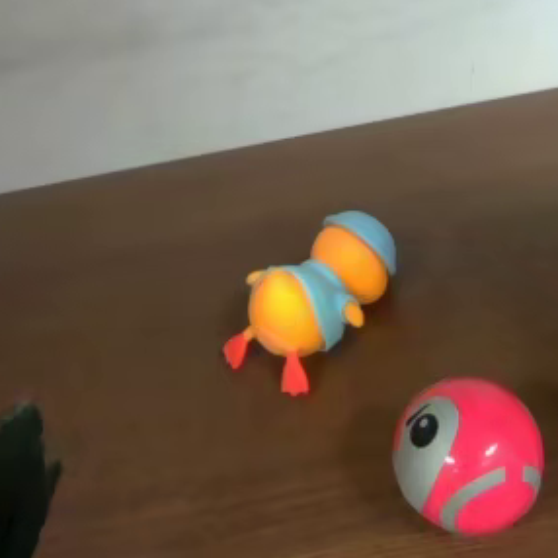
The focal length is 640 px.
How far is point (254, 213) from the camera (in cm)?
51.3
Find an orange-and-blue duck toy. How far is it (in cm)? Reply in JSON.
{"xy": [307, 297], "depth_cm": 33.5}
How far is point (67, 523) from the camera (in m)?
0.29
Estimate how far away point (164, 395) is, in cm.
35.3
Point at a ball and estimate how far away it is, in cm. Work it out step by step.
Location: (467, 449)
Endpoints: (395, 456), (543, 456)
Size in the image = 543 - 395 = 148 px
Actual size: about 5.5 cm
Depth = focal length * actual size / size in the image = 640 * 5.5 / 148 = 23.8 cm
